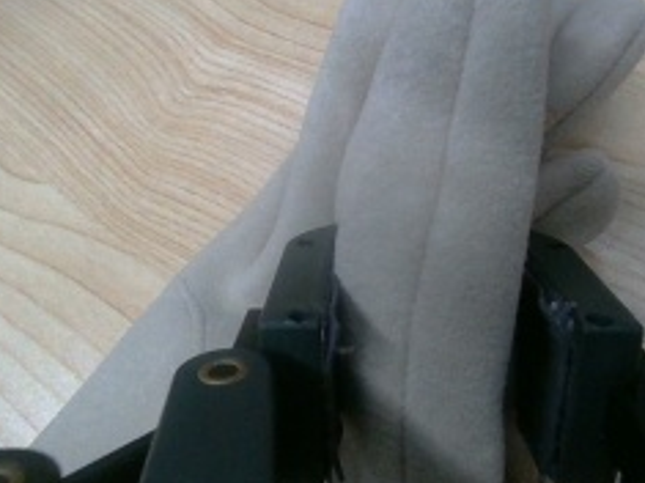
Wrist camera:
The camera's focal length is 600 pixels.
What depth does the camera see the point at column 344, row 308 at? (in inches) 3.2
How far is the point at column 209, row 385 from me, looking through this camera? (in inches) 2.6
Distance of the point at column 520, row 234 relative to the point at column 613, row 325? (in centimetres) 1.6
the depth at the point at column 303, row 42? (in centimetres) 17.1
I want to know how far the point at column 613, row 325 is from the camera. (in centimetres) 6.7
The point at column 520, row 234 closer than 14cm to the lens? Yep
